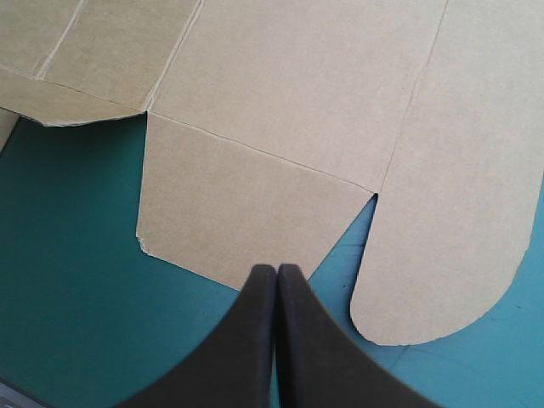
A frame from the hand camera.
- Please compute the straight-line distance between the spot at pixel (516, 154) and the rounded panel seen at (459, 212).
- 6 cm.
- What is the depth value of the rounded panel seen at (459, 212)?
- 29 cm.
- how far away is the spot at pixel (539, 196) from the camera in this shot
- 29 cm.
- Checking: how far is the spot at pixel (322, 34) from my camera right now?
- 33 cm.
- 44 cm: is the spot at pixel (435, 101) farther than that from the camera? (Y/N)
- N.
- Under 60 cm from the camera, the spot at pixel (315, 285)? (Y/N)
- Y.
